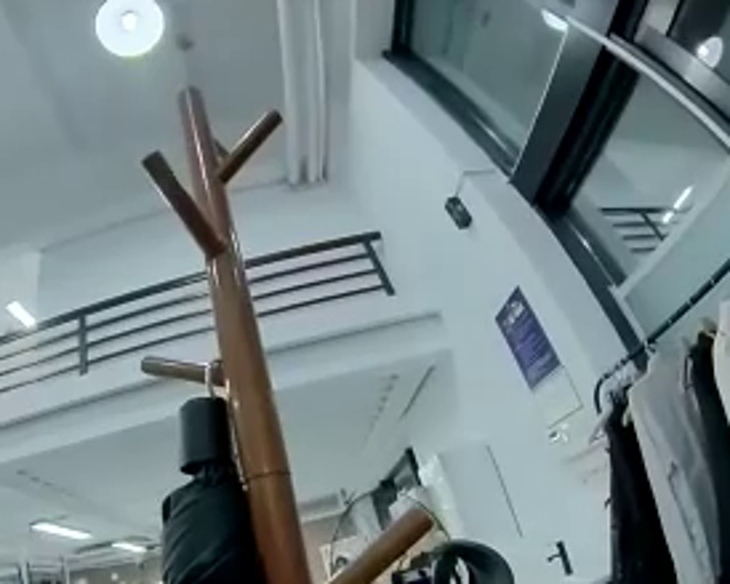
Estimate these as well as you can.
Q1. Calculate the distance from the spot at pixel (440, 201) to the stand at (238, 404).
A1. 2.53 m

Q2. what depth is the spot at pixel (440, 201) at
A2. 2.64 m

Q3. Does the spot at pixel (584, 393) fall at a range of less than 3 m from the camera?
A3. yep

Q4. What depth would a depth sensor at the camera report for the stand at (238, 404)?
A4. 0.25 m

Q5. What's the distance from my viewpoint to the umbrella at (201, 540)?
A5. 0.18 m

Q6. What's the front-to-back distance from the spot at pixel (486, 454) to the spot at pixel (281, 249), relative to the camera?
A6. 1.11 m

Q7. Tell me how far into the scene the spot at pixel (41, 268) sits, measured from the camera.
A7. 3.29 m

